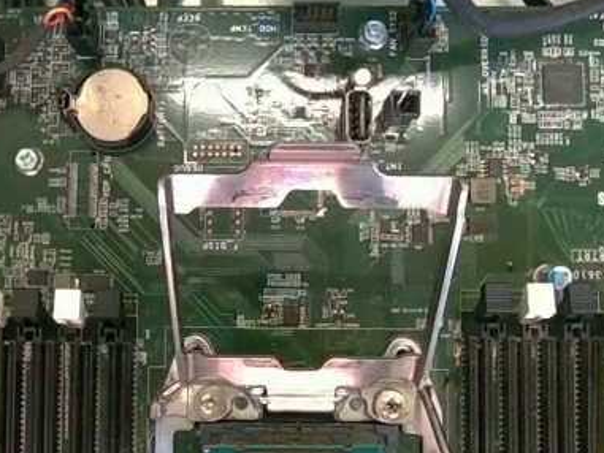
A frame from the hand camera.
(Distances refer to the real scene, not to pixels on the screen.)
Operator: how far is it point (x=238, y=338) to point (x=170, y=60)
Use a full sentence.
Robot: The vector from point (x=238, y=338) to point (x=170, y=60) has a length of 79 mm.
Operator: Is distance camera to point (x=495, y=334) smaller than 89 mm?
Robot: no
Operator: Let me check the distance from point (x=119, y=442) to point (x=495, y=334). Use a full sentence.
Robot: The distance from point (x=119, y=442) to point (x=495, y=334) is 103 mm.
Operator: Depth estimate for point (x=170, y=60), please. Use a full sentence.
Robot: The depth at point (x=170, y=60) is 175 mm.
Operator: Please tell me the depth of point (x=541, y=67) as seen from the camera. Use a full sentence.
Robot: The distance from the camera to point (x=541, y=67) comes out to 181 mm.
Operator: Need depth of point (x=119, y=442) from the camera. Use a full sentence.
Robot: From the viewpoint of this photo, point (x=119, y=442) is 159 mm away.
